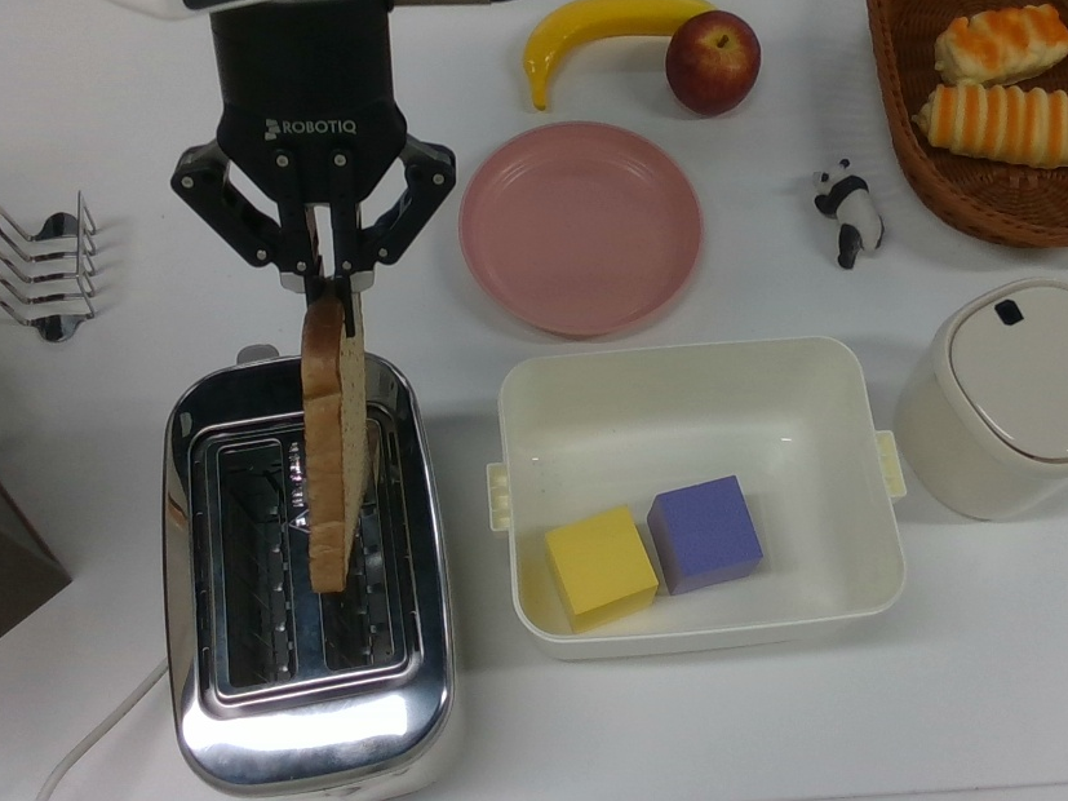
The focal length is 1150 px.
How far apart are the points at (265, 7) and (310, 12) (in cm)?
2.0
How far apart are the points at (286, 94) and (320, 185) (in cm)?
6.1
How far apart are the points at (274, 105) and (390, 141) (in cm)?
5.9
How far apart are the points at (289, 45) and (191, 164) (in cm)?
9.2
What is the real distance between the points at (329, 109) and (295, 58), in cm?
2.6
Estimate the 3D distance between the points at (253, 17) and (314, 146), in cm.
7.3
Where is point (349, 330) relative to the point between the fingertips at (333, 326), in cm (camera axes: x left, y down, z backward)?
-1.0, 0.2, 1.0
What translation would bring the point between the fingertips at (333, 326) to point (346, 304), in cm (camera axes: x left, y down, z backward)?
-1.0, -1.1, 2.0
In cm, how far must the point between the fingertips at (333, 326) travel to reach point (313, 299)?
2.7
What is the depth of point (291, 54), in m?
0.466
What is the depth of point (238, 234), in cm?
53.7
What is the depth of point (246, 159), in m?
0.518
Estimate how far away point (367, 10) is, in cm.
47.3
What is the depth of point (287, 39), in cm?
46.3
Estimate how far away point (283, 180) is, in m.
0.516
